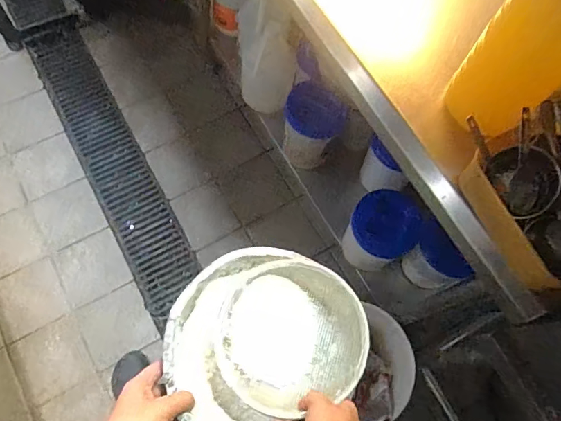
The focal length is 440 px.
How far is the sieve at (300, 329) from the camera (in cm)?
58.6
